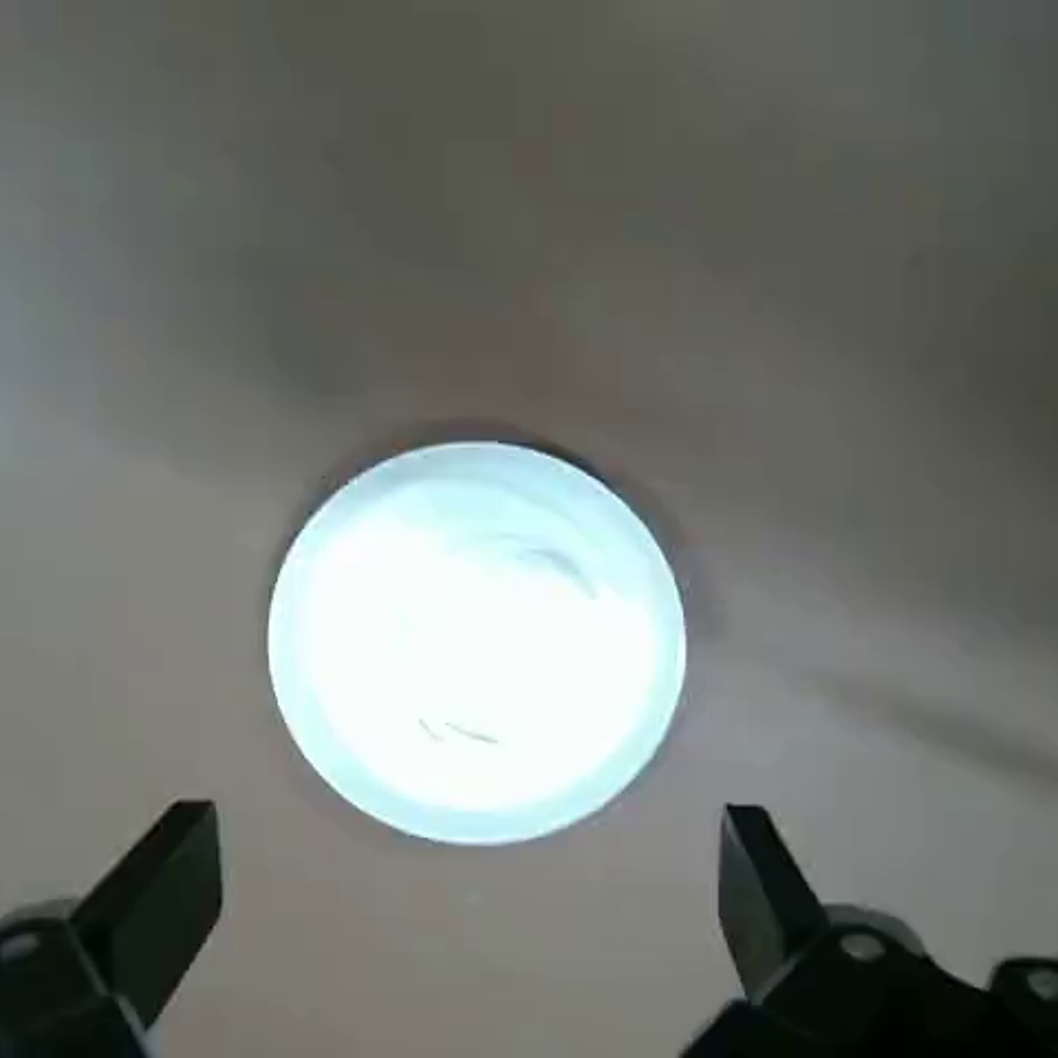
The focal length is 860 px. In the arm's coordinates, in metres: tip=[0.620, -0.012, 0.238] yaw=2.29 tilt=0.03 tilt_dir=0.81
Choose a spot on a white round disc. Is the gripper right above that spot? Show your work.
White round disc: at (479, 638)
Where the gripper would land: (508, 574)
Offset right in the image ≈ -0.014 m
Offset up in the image ≈ -0.029 m
Image right, in the arm's axes = (cos(yaw), sin(yaw)) = (cos(2.29), sin(2.29)) = (-0.659, 0.752)
Image up, in the arm's axes = (-sin(yaw), cos(yaw)) = (-0.752, -0.659)
Move = offset right * image right + offset up * image up = -0.014 * (-0.659, 0.752) + (-0.029) * (-0.752, -0.659) = (0.031, 0.009) m
New position = tip + move = (0.620, -0.012) + (0.031, 0.009) = (0.651, -0.003) m
Length of the move = sqrt(0.031^2 + 0.009^2) = 0.032 m
Lined up (within 0.02 m)? 0.032 >= 0.02, so no
